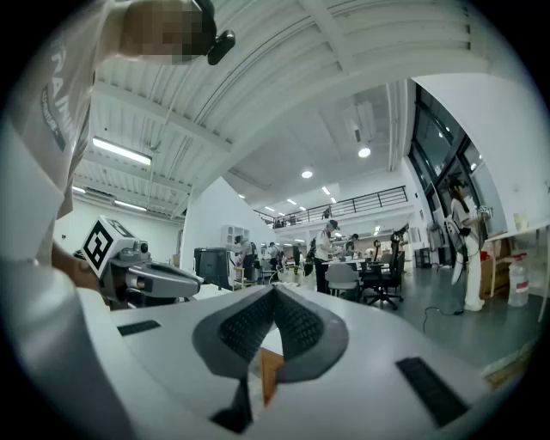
The spot at x=233, y=219 closer than 7.4 meters to the lens? Yes
What is the Euclidean distance between the spot at x=381, y=202 and the spot at x=233, y=219? I need it in metres. 6.23 meters or so.
What's the camera's distance to the spot at x=175, y=176? I need it in metres. Its depth is about 2.44 meters.
Which has the larger depth value, the spot at x=198, y=200 or the spot at x=311, y=204? My answer is the spot at x=311, y=204.
Please compare the spot at x=381, y=202 and the spot at x=339, y=204 and say which is nearer to the camera. the spot at x=381, y=202
How far apart, point to point, are the spot at x=278, y=104 and the spot at x=175, y=176? I need it in metres. approx 2.68 meters
Distance from the spot at x=311, y=204 to the spot at x=198, y=200? I need it in metres. ~7.08 meters
